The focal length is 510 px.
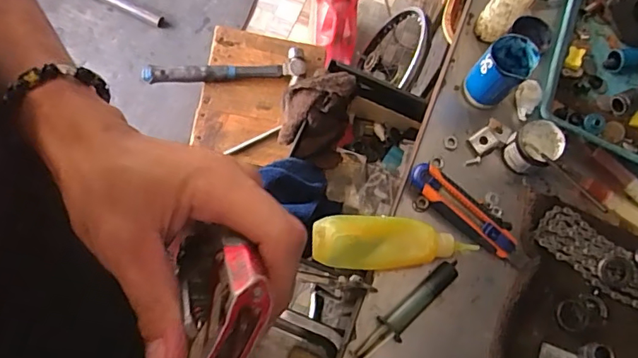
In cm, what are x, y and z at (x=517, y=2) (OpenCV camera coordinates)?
(22.7, -20.2, 57.2)

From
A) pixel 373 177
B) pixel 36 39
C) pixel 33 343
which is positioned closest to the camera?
pixel 36 39

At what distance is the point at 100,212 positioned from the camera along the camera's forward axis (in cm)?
22.9

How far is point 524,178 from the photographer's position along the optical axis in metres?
0.61

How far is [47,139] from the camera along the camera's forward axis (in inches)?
10.27

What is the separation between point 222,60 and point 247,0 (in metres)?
0.62

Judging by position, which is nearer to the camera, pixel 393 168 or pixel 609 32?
pixel 609 32

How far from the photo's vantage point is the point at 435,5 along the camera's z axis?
1.77 meters

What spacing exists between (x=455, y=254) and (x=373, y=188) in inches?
11.77

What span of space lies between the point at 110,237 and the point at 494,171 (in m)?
0.49

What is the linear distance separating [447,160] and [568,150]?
156 millimetres

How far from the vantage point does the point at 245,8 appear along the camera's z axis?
1.70 metres

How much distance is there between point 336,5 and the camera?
1.39 metres

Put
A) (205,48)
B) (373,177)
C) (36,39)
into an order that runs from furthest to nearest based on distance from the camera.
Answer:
(205,48)
(373,177)
(36,39)

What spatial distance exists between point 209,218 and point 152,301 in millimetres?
42

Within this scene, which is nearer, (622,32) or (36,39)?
(36,39)

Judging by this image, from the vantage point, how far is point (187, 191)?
8.90 inches

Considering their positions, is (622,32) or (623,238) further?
(622,32)

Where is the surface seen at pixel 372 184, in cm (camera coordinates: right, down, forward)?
(9.0, 0.9, 84.7)

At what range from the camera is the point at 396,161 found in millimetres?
853

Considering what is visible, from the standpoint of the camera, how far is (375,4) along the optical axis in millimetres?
1741

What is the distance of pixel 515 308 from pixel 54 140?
48.7cm

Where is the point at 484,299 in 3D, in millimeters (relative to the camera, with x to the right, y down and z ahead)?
(185, 135, 560)
